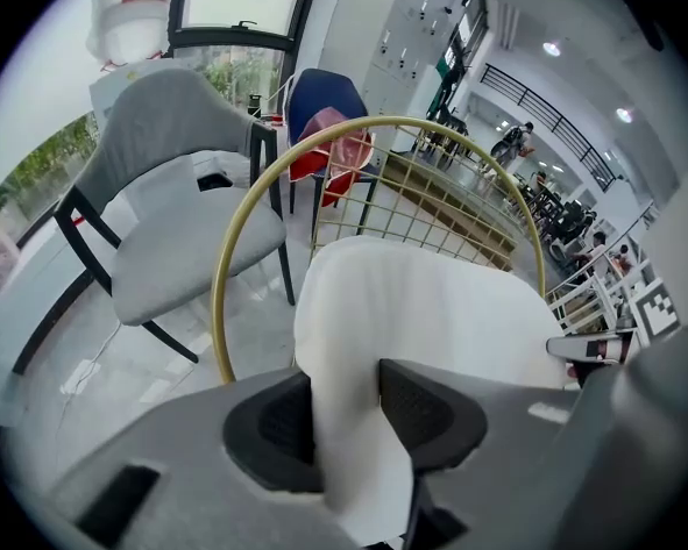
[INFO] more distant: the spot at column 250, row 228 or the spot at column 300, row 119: the spot at column 300, row 119
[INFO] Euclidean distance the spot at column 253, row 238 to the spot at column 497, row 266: 6.7 feet
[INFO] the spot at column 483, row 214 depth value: 5.4 feet
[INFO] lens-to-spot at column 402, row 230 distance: 4.3 feet
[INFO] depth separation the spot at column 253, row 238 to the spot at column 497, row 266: 3.6 feet
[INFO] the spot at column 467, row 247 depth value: 4.8 feet
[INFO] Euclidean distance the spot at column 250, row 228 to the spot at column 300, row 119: 2.2 feet
